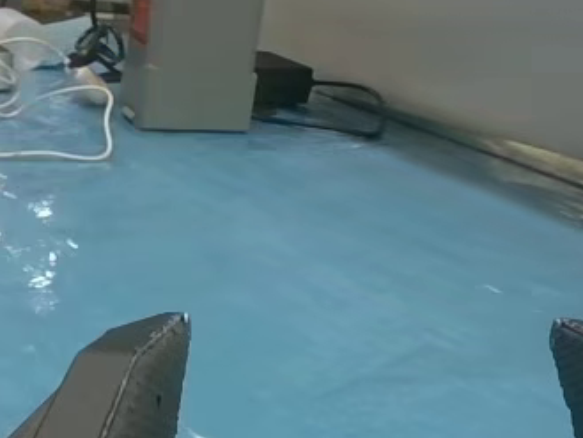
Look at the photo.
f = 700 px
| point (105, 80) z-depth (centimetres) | 72.7 |
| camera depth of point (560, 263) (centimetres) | 52.2 |
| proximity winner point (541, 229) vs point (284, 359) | point (284, 359) |
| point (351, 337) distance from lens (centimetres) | 36.1 |
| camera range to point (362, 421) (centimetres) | 29.1 |
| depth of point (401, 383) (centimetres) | 32.6 |
